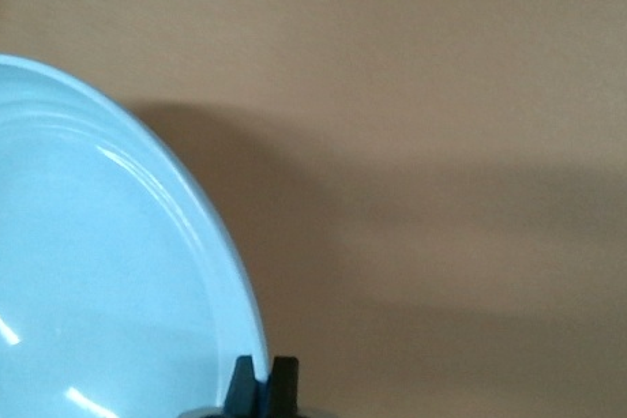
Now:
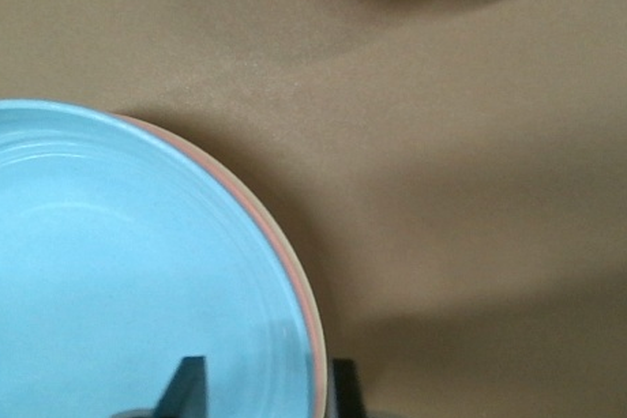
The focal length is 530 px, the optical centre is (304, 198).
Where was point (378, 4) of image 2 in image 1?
out of view
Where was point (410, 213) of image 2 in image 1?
out of view
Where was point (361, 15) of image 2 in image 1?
out of view
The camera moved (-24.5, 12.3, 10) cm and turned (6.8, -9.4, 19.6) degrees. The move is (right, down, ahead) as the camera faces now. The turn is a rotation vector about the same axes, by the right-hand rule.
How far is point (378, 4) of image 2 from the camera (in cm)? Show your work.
In image 1: out of view, so can't triangulate
Estimated depth ≈ 19.9 cm
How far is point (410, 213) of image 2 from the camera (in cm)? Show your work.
In image 1: out of view, so can't triangulate
Estimated depth ≈ 20.6 cm
